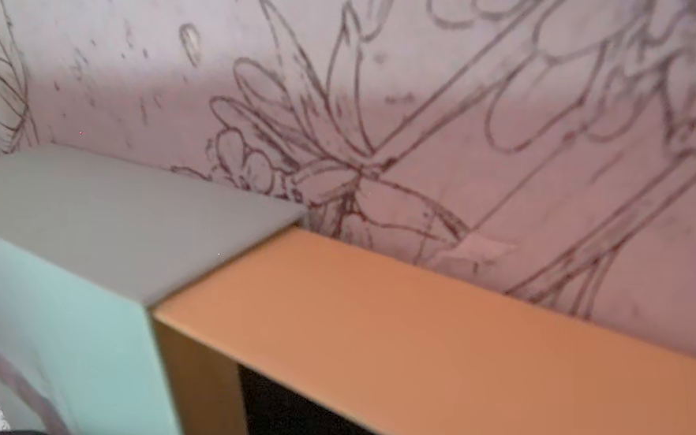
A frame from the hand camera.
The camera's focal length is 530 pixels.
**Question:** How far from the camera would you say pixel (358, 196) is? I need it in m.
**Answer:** Roughly 0.089 meters from the viewpoint.

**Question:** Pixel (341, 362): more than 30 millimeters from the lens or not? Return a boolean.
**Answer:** True

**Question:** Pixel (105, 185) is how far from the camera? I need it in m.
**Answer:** Approximately 0.113 meters.

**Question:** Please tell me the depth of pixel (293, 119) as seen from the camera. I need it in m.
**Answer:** 0.092 meters.

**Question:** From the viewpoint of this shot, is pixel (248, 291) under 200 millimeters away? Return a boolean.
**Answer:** True

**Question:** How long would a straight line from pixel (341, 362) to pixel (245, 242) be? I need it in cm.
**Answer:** I get 3.1 centimeters.

